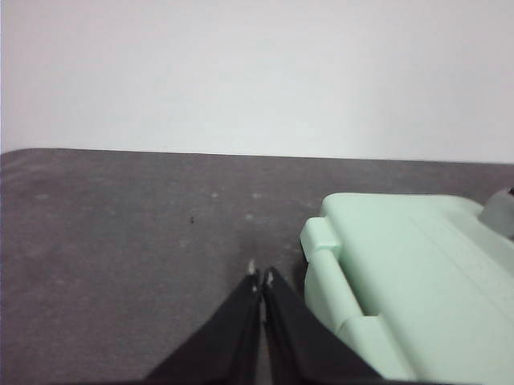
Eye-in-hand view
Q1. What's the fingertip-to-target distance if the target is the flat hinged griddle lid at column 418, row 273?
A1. 16.6 centimetres

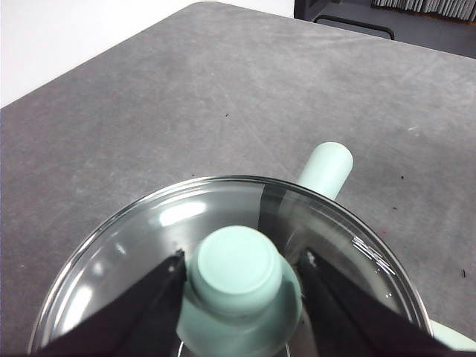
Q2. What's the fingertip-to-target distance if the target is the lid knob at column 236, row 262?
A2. 1.3 centimetres

